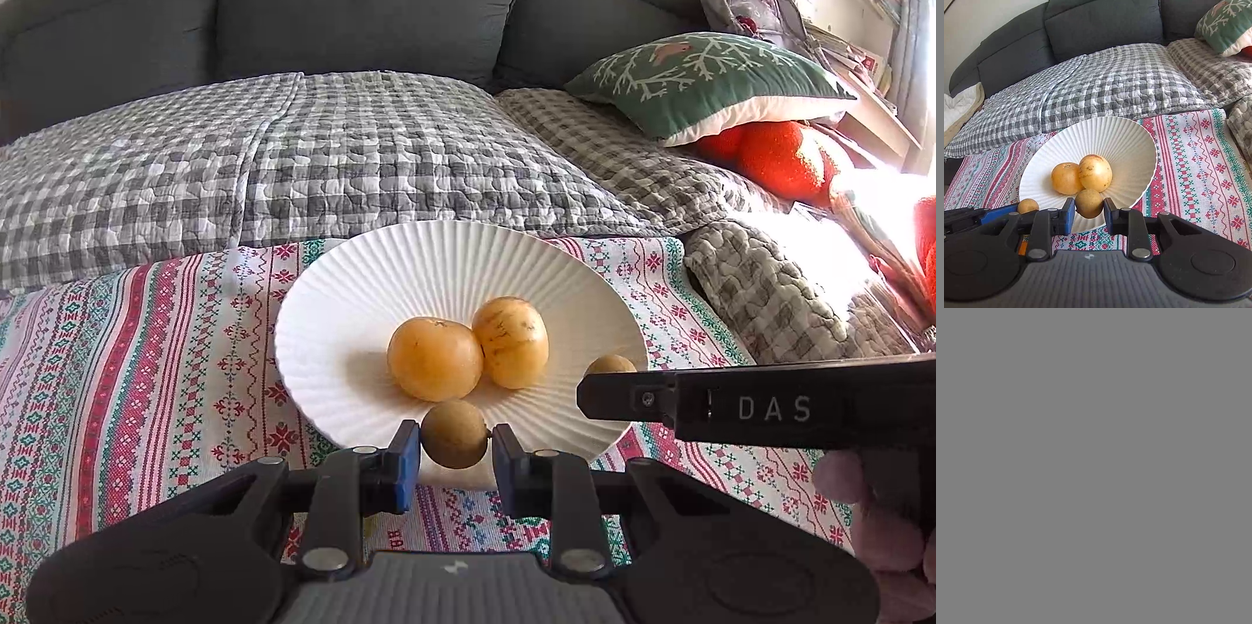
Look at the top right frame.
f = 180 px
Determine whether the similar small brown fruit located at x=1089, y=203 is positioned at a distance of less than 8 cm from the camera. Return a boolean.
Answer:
False
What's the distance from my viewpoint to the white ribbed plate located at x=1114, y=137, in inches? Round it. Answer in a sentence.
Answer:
The white ribbed plate located at x=1114, y=137 appears at a camera distance of 11 in.
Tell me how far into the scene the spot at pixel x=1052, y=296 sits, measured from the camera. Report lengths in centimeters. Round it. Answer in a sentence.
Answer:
Along the camera's viewing axis, the spot at pixel x=1052, y=296 is 3 cm out.
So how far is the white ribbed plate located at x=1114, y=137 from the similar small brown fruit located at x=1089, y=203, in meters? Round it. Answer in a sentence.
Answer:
From the white ribbed plate located at x=1114, y=137 to the similar small brown fruit located at x=1089, y=203 it is 0.17 m.
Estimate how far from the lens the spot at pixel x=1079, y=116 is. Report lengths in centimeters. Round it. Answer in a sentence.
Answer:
The spot at pixel x=1079, y=116 sits 37 cm from the camera.
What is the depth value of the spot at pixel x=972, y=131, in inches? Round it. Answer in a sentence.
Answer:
Measured from the camera, the spot at pixel x=972, y=131 is 21 in away.
